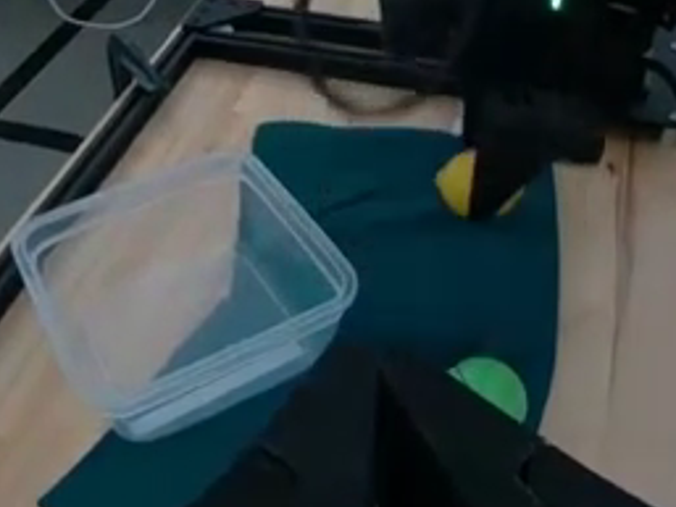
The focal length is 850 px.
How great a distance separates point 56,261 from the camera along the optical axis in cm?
59.7

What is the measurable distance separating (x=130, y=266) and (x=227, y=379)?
0.466 ft

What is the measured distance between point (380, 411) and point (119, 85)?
28.82 inches

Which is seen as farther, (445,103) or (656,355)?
(445,103)

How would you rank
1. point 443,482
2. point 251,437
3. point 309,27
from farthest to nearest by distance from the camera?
point 309,27
point 251,437
point 443,482

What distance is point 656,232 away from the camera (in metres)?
0.64

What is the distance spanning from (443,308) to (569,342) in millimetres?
84

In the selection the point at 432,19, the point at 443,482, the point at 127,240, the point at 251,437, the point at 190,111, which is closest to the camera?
the point at 443,482

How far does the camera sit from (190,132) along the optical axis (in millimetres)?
723

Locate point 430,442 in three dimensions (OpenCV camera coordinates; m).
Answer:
(0.008, 0.017, 0.078)

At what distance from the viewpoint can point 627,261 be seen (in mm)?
613

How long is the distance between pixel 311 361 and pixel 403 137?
0.24m

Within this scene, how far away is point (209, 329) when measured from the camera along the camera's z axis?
0.56 metres

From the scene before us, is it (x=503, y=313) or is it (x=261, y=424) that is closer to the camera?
(x=261, y=424)

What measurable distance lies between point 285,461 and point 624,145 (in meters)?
0.69

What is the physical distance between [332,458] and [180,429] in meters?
0.45

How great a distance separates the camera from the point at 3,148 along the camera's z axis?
2251 millimetres

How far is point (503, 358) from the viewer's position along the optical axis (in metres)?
0.54

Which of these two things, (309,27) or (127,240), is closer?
(127,240)

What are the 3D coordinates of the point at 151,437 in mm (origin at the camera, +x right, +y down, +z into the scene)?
(-111, 109, 502)

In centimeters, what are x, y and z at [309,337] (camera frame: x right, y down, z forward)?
(-1.7, 4.9, 49.7)

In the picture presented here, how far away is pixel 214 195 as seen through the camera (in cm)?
65.8

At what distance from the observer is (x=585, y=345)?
0.56 metres
